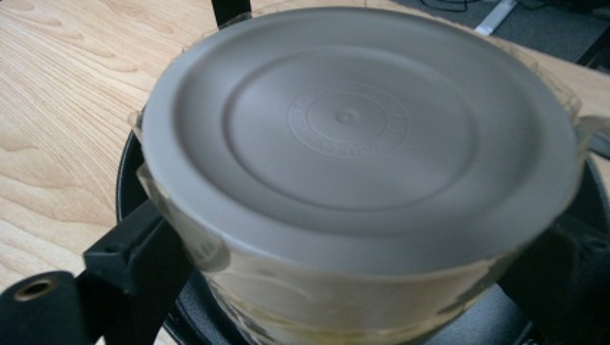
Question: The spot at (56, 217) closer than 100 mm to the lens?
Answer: nope

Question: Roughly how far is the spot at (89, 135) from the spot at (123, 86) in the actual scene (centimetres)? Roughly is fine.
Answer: 5 cm

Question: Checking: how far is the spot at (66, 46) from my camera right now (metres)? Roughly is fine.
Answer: 0.28 m

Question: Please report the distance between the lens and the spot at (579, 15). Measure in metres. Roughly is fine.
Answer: 1.48 m

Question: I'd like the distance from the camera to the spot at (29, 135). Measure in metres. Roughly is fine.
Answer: 0.22 m

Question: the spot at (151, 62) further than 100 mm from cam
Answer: yep

